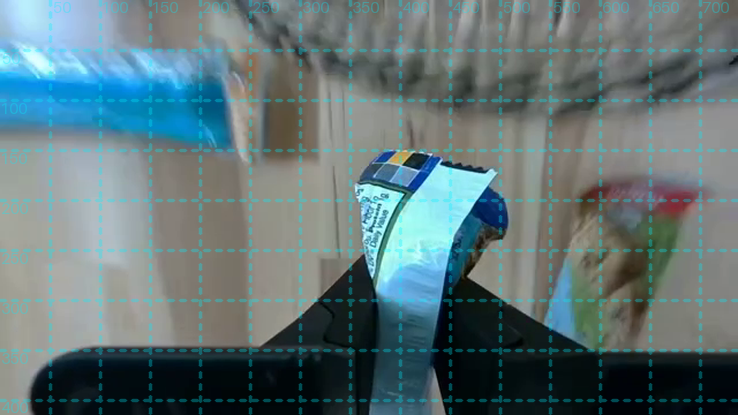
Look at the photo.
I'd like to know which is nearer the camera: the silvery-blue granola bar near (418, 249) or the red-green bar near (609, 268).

the silvery-blue granola bar

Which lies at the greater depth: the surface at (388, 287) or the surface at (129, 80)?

the surface at (129, 80)

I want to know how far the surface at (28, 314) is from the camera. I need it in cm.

16.4 centimetres

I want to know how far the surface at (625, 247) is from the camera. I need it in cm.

12.5 centimetres

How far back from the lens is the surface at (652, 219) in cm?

12.6 centimetres

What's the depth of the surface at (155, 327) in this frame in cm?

16.0 centimetres

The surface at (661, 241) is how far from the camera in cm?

12.5 centimetres

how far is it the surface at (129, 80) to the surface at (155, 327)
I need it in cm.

10.2 centimetres

